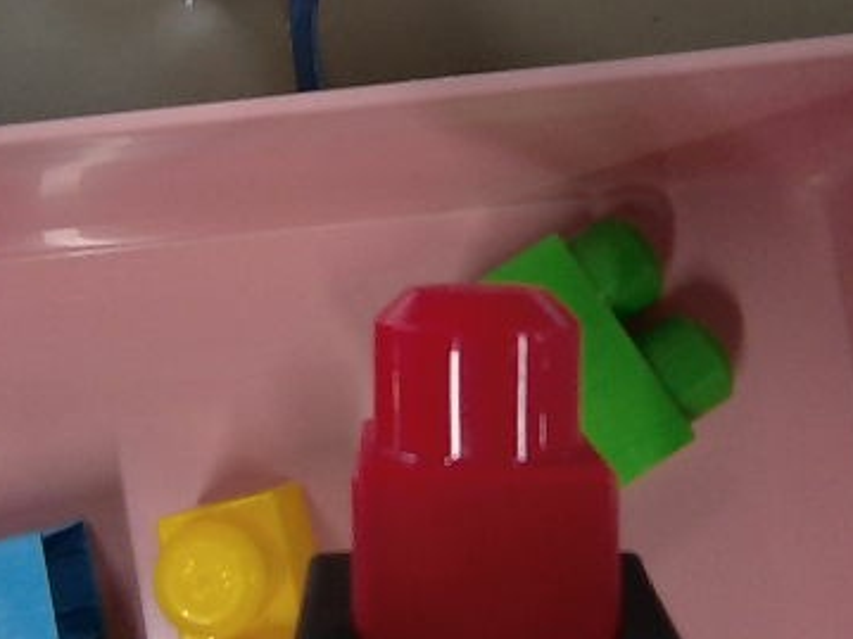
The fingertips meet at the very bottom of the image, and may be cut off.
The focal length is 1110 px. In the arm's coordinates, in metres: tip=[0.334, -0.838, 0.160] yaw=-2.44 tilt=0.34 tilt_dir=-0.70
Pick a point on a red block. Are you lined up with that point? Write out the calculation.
Red block: at (485, 561)
Where the gripper would land: (473, 620)
Error right in the picture ≈ 0.002 m
Error up in the picture ≈ 0.010 m
Picture right, in the arm's axes = (cos(yaw), sin(yaw)) = (cos(-2.44), sin(-2.44)) = (-0.764, -0.645)
Picture up, in the arm's axes = (-sin(yaw), cos(yaw)) = (0.645, -0.764)
Move = error right * picture right + error up * picture up = 0.002 * (-0.764, -0.645) + 0.010 * (0.645, -0.764) = (0.005, -0.009) m
New position = tip + move = (0.334, -0.838) + (0.005, -0.009) = (0.339, -0.847) m
Distance to move = sqrt(0.005^2 + (-0.009)^2) = 0.010 m
Lined up (within 0.02 m)? 0.010 < 0.02, so yes
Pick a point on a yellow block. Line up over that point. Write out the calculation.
Yellow block: at (231, 568)
Where the gripper would land: (473, 620)
Error right in the picture ≈ -0.057 m
Error up in the picture ≈ 0.001 m
Picture right, in the arm's axes = (cos(yaw), sin(yaw)) = (cos(-2.44), sin(-2.44)) = (-0.764, -0.645)
Picture up, in the arm's axes = (-sin(yaw), cos(yaw)) = (0.645, -0.764)
Move = error right * picture right + error up * picture up = -0.057 * (-0.764, -0.645) + 0.001 * (0.645, -0.764) = (0.044, 0.036) m
New position = tip + move = (0.334, -0.838) + (0.044, 0.036) = (0.378, -0.802) m
Distance to move = sqrt(0.044^2 + 0.036^2) = 0.057 m
Lined up before moving (within 0.02 m)? 0.057 >= 0.02, so no
